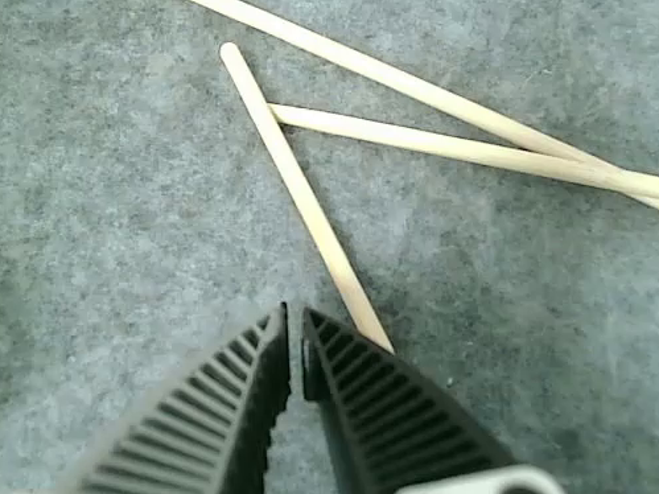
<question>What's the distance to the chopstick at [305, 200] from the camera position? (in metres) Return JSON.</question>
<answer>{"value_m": 0.135}</answer>
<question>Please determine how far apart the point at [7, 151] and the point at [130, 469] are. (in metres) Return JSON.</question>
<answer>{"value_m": 0.095}</answer>
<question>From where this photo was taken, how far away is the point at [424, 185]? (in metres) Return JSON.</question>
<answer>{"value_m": 0.138}</answer>
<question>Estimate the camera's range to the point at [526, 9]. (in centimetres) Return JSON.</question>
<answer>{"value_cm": 14.6}</answer>
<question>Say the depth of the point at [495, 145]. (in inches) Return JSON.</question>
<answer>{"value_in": 5.5}</answer>
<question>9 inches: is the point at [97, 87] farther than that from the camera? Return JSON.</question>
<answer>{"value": false}</answer>
